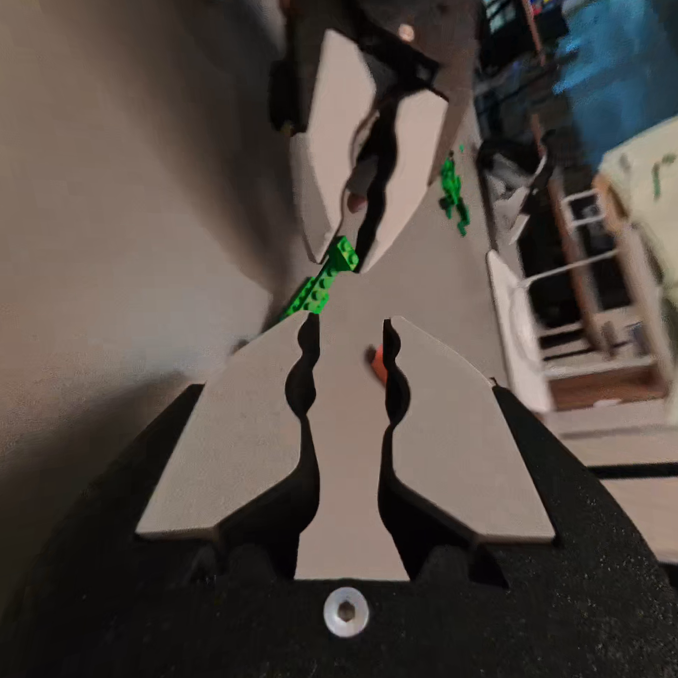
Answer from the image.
<question>what depth is the assembly seen at (319, 287) at
A rough figure will do.</question>
<answer>8 inches</answer>
<question>How far away does the point at (373, 366) sit from the point where this was shot? A rough figure will do.</question>
<answer>10 inches</answer>
<question>In this picture, how far from the camera is the point at (375, 184)? A rough figure will do.</question>
<answer>8 inches</answer>
